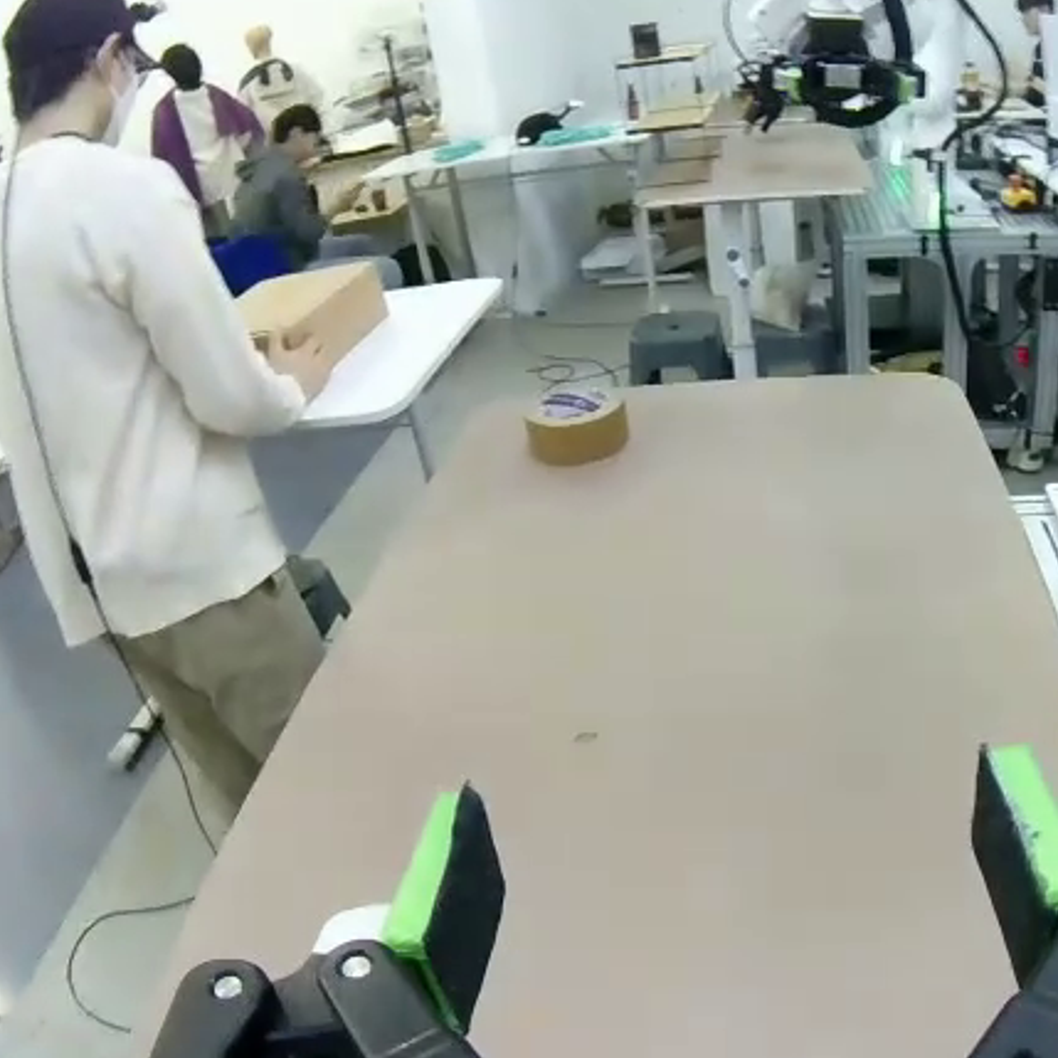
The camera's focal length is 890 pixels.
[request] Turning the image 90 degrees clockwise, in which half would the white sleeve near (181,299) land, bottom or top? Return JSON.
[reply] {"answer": "top"}
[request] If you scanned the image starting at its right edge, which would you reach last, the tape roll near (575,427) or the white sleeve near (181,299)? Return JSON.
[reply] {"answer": "the white sleeve"}
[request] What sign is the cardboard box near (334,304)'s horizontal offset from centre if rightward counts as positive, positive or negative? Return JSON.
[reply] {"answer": "negative"}
